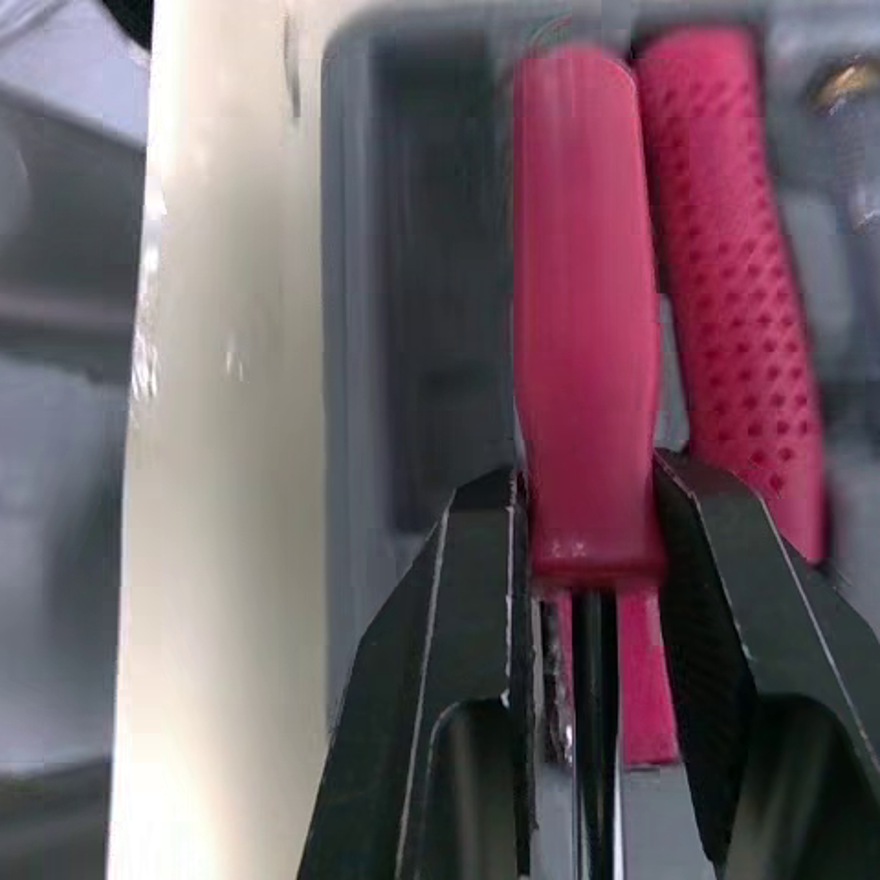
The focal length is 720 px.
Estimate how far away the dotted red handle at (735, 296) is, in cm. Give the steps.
Actual span ≈ 2.2 cm
Opposite edges: (671, 307), (796, 287)
Span in the image = √((796 − 671)² + (307 − 287)²) = 127 px
Depth = focal length × actual span / span in the image = 720 × 2.2 / 127 = 12.5 cm
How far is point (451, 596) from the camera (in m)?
0.066
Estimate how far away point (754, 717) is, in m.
0.058
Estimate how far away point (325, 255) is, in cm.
12.7
